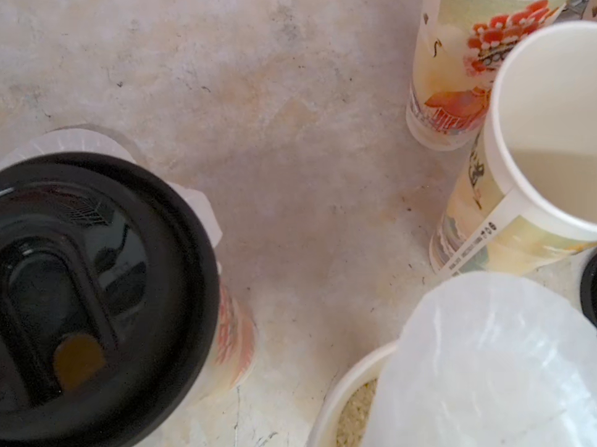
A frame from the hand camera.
Which one's nearer, pixel (105, 272) or pixel (405, 90)?
Answer:
pixel (105, 272)
Which one's nearer, pixel (512, 324) or pixel (36, 16)?
Answer:
pixel (512, 324)
Which one's nearer, pixel (71, 201) or pixel (38, 55)?
Answer:
pixel (71, 201)
Pixel (36, 16) is how far from pixel (468, 8)?
Answer:
approx. 362 millimetres
How far from the camera would you say pixel (468, 8) is?
Answer:
approx. 211 millimetres
